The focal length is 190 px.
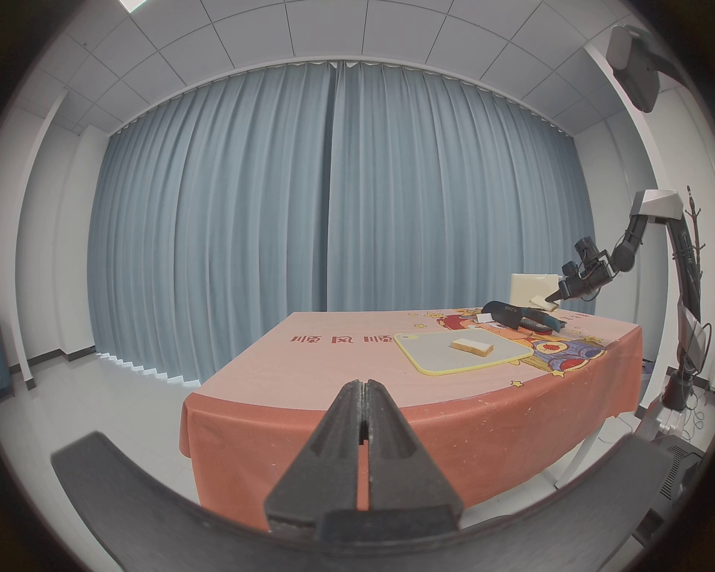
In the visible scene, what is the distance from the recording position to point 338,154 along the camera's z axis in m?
1.149

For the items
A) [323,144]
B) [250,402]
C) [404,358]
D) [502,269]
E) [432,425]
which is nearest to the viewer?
[432,425]

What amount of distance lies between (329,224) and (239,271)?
0.705 m

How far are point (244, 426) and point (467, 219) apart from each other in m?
1.563

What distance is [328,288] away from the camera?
3.878 feet

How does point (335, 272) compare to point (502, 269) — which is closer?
point (335, 272)

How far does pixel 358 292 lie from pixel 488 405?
108.1cm

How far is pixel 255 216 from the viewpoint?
3.833 feet

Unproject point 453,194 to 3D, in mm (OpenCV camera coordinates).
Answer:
(709, -664, 1236)

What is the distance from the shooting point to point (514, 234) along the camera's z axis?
1.276 meters

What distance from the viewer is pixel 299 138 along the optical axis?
1.139m

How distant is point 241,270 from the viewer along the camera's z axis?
121.9cm

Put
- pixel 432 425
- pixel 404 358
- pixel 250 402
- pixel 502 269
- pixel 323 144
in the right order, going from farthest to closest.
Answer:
pixel 502 269
pixel 323 144
pixel 404 358
pixel 250 402
pixel 432 425

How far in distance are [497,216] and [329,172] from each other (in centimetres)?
131.2

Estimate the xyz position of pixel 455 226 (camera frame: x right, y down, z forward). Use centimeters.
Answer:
(71.9, -42.8, 126.2)

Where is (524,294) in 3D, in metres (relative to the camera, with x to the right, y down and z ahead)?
(0.741, 0.039, 0.683)

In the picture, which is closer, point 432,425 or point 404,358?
point 432,425

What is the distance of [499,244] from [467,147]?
2.700 feet

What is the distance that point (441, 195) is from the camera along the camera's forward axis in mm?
1223

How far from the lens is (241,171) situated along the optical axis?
44.39 inches

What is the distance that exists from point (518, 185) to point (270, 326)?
2284mm

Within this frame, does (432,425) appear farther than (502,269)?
No

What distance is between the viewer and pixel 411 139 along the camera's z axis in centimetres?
118.8
